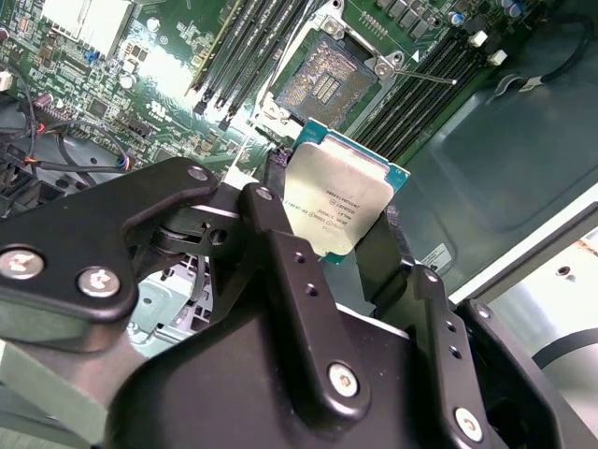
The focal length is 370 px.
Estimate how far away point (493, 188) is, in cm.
21.3
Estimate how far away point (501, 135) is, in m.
0.232
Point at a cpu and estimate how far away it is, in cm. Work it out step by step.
Position in the image: (340, 200)
Opposite edges: (285, 169), (376, 220)
Size in pixels = sqrt((376 - 285)^2 + (220 - 169)^2) = 104 px
Actual size: about 4.3 cm
Depth = focal length * actual size / size in pixels = 370 * 4.3 / 104 = 15.3 cm
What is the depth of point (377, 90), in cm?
27.1
